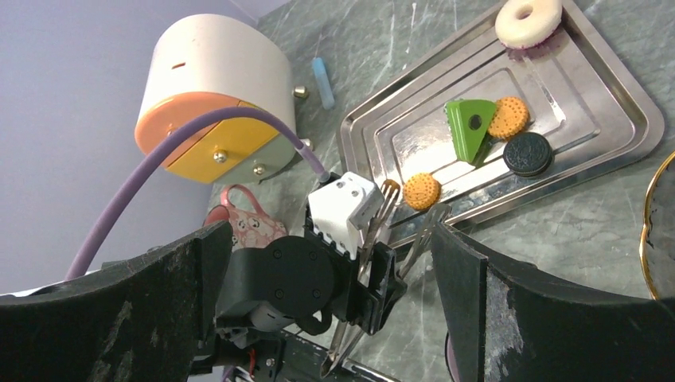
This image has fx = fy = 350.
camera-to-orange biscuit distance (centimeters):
43.6
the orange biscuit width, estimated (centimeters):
4.8
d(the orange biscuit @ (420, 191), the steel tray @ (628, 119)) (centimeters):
21.7
